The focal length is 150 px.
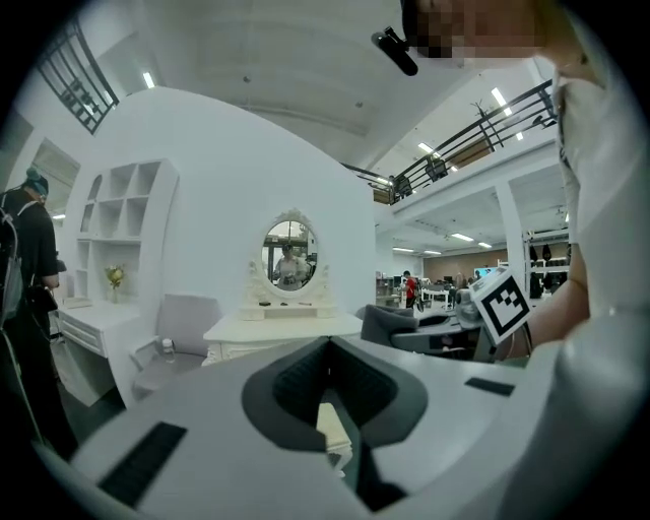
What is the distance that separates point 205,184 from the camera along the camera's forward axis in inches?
39.02

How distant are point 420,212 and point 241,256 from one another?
3301 mm

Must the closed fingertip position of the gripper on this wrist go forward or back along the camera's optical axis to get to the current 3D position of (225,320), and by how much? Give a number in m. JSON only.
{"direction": "forward", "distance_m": 0.751}

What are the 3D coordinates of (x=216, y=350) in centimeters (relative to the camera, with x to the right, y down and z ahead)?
(-55.8, 46.5, 61.2)

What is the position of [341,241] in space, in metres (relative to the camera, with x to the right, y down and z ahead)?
(0.135, -0.165, 1.331)

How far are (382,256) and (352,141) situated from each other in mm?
3795

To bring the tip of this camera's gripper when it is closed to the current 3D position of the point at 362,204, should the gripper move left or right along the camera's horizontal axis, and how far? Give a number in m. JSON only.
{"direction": "right", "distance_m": 0.351}

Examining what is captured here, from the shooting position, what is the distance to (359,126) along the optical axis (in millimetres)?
3561

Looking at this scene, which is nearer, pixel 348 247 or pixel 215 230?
pixel 215 230

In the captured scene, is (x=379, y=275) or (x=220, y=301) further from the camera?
(x=379, y=275)

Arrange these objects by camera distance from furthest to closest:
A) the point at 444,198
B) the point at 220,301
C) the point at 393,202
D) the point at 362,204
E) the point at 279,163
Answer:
the point at 393,202, the point at 444,198, the point at 362,204, the point at 279,163, the point at 220,301

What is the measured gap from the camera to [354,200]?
1439mm

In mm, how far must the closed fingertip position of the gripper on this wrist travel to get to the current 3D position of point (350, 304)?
1255

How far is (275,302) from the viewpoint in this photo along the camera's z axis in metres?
1.10

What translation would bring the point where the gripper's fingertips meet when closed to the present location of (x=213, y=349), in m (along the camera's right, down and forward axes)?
(-0.581, 0.406, 0.498)

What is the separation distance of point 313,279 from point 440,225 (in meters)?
4.18

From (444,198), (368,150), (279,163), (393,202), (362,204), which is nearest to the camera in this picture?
(279,163)

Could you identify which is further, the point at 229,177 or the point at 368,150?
the point at 368,150

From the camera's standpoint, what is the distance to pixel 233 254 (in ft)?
3.42

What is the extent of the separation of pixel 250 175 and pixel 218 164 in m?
0.32

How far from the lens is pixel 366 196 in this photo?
59.04 inches

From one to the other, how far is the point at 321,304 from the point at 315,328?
0.968 ft

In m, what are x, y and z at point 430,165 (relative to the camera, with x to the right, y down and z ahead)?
(2.244, -2.059, 2.621)

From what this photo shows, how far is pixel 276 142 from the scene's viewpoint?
1.21 m

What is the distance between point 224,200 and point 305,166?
30.21 inches

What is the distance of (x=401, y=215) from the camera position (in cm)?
329.6

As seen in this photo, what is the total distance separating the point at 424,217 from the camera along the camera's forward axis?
318.2cm
